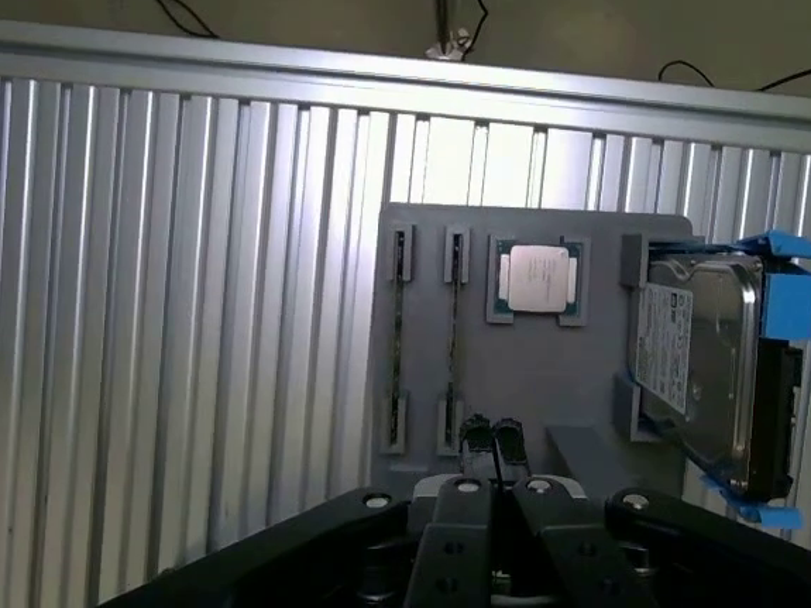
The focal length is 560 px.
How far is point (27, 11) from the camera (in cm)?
116.6
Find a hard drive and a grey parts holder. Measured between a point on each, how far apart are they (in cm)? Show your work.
Hard drive: pixel (720, 381), depth ≈ 23.9 cm
Grey parts holder: pixel (538, 371), depth ≈ 36.8 cm
Gap across the image ≈ 6.0 cm
Depth gap = 36.8 − 23.9 = 12.9 cm
Straight-line distance = √(gap across the image² + depth gap²) = √(6.0² + 12.9²) = 14.2 cm
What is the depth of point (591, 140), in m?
0.371
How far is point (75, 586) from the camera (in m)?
0.376
